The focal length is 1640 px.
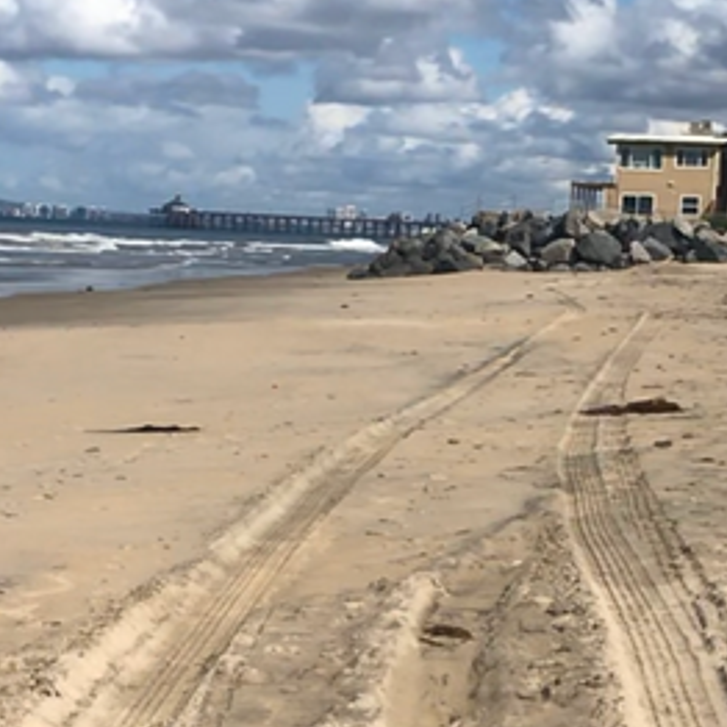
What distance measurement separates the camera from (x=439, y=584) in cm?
796

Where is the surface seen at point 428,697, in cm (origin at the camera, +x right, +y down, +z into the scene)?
(24, 125, 621)

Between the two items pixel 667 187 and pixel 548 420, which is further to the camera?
pixel 667 187

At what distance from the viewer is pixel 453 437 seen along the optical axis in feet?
42.2

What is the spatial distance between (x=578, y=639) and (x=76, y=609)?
2.28 metres

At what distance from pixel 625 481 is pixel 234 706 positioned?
5.03 metres

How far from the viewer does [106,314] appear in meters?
29.3

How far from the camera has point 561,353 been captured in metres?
19.7

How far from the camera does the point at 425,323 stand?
2493 cm

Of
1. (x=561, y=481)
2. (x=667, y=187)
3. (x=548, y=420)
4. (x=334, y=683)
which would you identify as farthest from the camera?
(x=667, y=187)

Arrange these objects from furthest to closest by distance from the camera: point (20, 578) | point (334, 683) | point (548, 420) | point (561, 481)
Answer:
point (548, 420)
point (561, 481)
point (20, 578)
point (334, 683)

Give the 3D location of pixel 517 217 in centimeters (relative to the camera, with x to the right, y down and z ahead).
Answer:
(512, -486, 5512)

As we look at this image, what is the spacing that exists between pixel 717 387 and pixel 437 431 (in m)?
3.64

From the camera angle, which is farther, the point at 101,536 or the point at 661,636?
the point at 101,536

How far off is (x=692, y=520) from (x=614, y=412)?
186 inches

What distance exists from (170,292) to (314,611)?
31191mm

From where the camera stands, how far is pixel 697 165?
7366 cm

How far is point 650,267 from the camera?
4086cm

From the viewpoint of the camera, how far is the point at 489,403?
1495cm

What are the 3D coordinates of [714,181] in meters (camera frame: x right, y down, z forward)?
(15.53, -8.07, 73.85)

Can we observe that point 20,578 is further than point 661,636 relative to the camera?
Yes

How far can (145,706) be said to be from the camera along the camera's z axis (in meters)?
6.11

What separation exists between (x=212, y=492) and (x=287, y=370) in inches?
308
